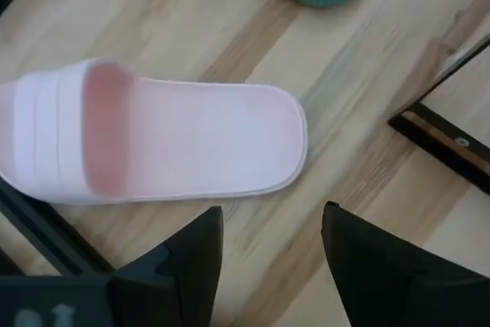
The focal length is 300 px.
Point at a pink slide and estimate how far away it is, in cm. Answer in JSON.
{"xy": [98, 135], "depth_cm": 18.8}
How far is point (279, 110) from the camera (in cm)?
19.8
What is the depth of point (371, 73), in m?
0.22
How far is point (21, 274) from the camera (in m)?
0.23
